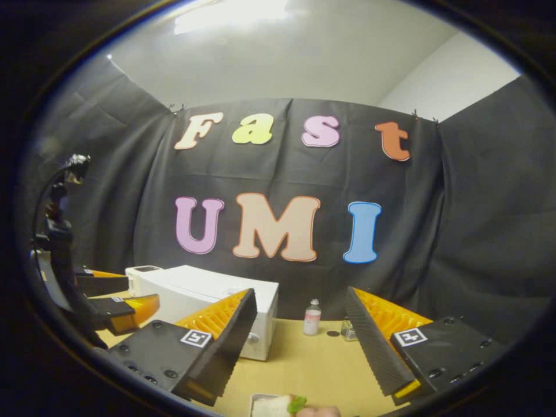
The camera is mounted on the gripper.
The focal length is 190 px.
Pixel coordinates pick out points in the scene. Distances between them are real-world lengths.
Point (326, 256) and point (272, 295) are 13.1 in apart.
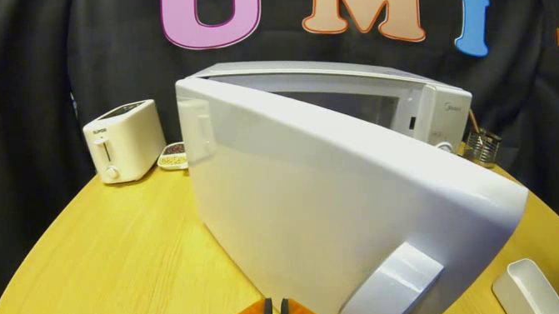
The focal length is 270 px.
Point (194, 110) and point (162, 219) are 9.5 in apart.
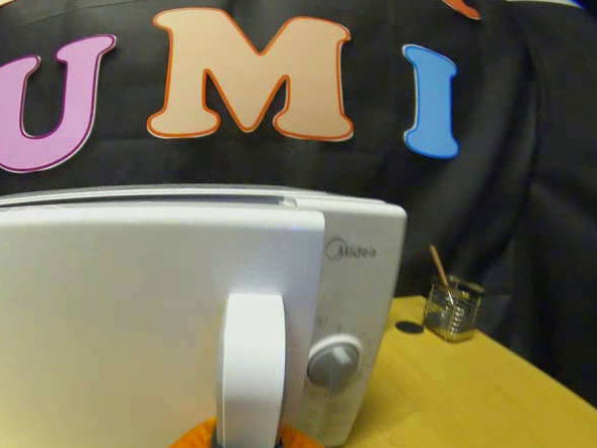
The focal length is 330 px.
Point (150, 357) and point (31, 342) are 2.2 in apart.
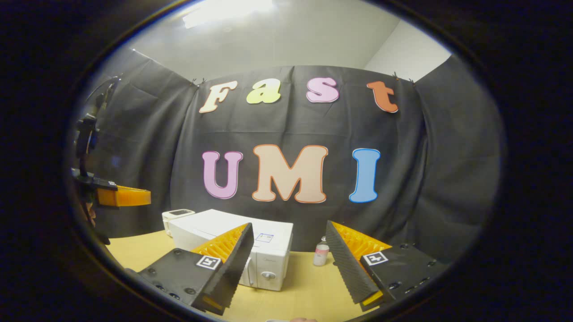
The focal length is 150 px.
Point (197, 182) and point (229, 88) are 30.5 in apart.
